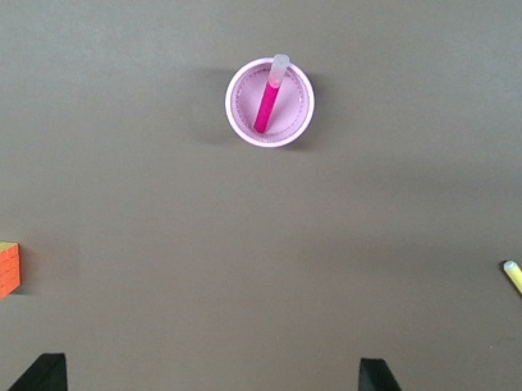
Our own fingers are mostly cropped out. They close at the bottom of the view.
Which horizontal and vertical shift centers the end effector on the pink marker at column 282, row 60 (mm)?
right by 46; up by 169

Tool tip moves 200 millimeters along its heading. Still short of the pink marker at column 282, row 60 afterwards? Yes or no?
yes

